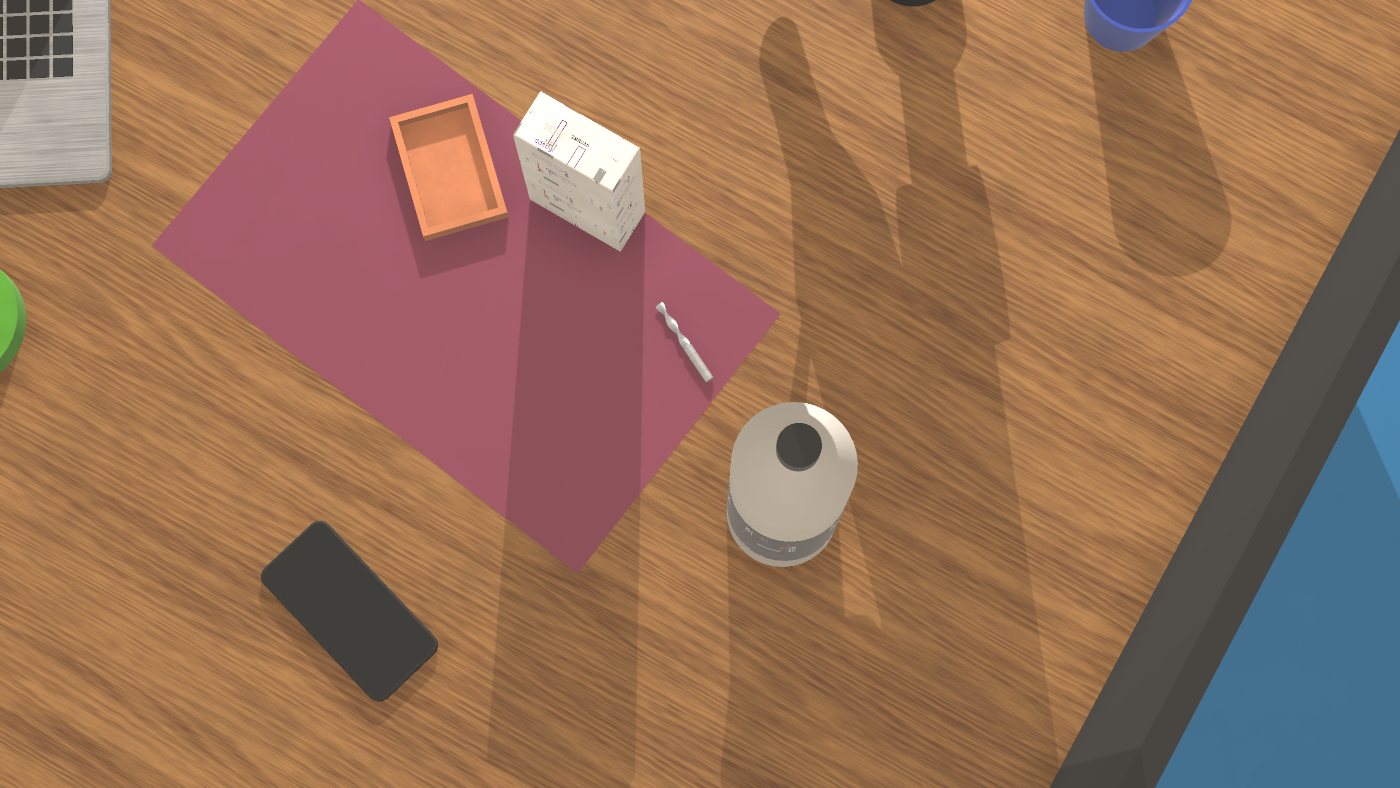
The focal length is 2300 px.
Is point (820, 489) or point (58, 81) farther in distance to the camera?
point (58, 81)

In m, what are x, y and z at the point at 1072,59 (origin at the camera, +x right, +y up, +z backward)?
(0.307, 0.275, -1.892)

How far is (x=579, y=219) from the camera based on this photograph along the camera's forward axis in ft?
6.01

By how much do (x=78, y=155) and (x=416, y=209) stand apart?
0.916 feet

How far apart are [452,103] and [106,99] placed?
0.28 meters

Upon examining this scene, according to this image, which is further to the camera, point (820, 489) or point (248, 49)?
point (248, 49)

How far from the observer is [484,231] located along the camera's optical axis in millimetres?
1863

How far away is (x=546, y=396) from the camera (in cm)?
183.7

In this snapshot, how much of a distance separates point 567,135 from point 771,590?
15.54 inches

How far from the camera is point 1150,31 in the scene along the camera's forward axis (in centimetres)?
180.9

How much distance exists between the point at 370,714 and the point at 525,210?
422 mm

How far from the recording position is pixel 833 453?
1.56 meters

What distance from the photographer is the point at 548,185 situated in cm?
178.4

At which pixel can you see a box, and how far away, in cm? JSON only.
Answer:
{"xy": [581, 171], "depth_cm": 168.9}

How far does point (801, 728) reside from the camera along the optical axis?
5.863ft

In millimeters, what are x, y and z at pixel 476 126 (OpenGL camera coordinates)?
(-181, 217, -1864)

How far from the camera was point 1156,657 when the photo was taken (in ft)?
5.28

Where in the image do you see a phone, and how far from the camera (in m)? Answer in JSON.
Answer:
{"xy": [349, 611], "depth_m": 1.796}
